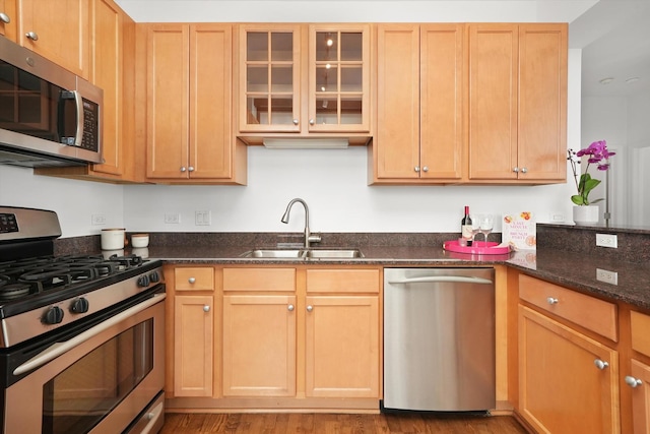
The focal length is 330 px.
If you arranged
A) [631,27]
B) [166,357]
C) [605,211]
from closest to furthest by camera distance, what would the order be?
1. [166,357]
2. [631,27]
3. [605,211]

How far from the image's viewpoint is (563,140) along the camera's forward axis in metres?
2.15

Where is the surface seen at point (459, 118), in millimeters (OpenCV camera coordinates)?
(880, -644, 2150)

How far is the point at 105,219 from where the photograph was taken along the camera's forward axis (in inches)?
90.7

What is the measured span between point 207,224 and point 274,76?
1.17m

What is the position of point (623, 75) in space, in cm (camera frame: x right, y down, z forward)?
(345, -163, 380)

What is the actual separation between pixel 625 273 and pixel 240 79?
7.48 feet

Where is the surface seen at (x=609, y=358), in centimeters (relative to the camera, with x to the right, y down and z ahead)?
(100, 49, 115)

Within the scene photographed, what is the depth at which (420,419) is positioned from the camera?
1.89 meters

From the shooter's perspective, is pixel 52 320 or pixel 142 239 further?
pixel 142 239

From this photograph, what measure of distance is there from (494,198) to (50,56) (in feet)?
9.12

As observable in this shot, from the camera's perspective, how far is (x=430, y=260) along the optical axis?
5.96 feet

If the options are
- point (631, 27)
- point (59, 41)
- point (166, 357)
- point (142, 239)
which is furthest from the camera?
point (631, 27)

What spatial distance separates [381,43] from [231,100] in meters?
1.05

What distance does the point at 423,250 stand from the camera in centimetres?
225

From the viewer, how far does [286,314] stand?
1.86m

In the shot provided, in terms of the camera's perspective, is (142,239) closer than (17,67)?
No

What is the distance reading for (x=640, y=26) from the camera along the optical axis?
8.95 feet

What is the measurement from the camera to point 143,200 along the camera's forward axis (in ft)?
8.20

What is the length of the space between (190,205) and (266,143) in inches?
30.2

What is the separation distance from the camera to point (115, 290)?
4.53 feet

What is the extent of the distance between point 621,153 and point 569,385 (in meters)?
4.57
